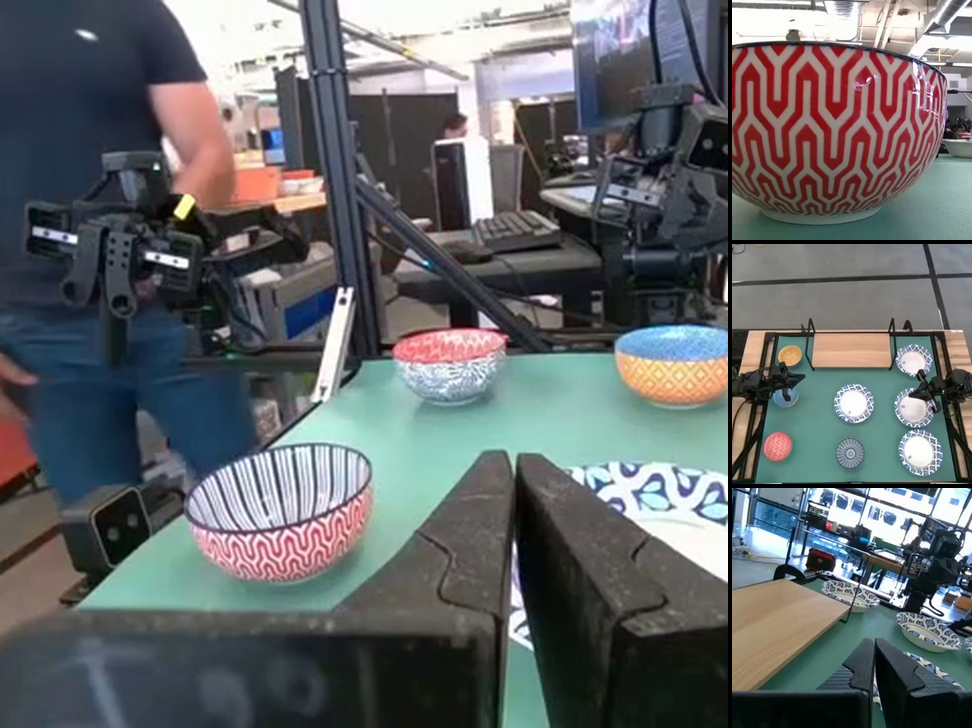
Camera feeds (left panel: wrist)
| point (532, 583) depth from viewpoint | 3.3 inches |
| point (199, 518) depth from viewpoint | 16.3 inches |
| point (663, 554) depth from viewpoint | 2.6 inches |
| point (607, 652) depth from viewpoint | 2.2 inches |
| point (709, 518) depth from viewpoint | 14.4 inches |
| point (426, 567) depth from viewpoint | 2.6 inches |
